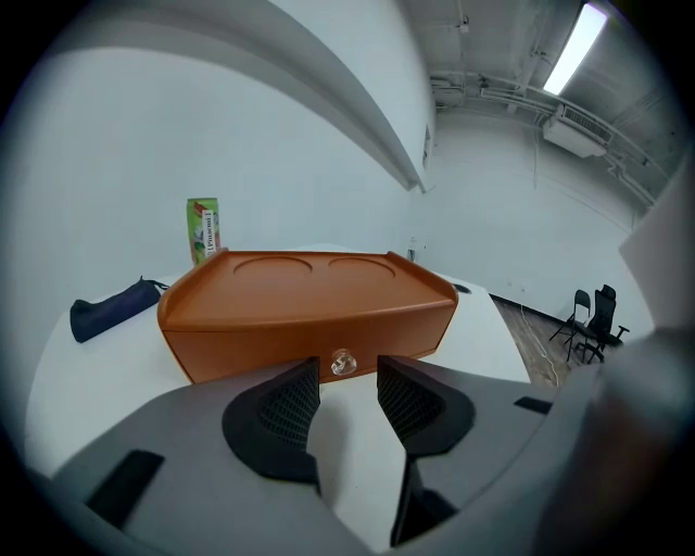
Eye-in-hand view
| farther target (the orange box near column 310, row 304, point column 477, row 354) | Point column 477, row 354 |
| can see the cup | No |
